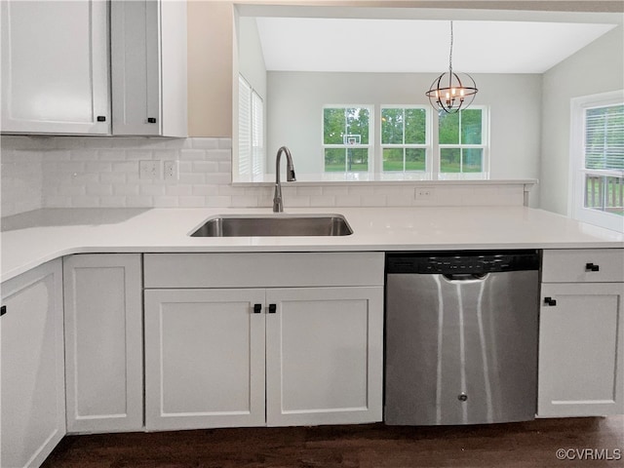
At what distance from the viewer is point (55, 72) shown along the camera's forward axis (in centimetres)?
220

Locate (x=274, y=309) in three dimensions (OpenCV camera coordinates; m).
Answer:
(-0.14, 0.27, 2.10)

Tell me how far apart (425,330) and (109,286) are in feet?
3.78

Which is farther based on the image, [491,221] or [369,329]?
[491,221]

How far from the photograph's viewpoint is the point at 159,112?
8.19ft

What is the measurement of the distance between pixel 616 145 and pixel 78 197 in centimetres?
626

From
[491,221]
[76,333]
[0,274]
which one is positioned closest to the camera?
[0,274]

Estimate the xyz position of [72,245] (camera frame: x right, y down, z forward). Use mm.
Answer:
(-830, 39, 2010)

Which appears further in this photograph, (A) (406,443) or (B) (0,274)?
(A) (406,443)

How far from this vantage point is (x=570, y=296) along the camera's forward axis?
7.16 ft

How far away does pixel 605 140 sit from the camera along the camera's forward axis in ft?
23.2

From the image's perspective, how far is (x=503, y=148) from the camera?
881 cm

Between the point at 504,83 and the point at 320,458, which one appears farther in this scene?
the point at 504,83

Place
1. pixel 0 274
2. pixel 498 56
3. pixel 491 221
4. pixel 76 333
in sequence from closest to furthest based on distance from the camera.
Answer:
pixel 0 274 < pixel 76 333 < pixel 491 221 < pixel 498 56

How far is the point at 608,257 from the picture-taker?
2.16m

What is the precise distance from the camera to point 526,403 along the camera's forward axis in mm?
2217

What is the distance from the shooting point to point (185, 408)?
2139 mm

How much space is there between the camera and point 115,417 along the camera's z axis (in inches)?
83.2

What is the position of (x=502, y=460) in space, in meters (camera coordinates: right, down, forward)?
(0.70, 0.83, 2.11)

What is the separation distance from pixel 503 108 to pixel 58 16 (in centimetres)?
767

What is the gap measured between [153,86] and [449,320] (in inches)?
61.3

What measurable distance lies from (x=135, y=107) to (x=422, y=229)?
133cm

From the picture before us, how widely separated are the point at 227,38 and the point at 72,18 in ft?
2.73
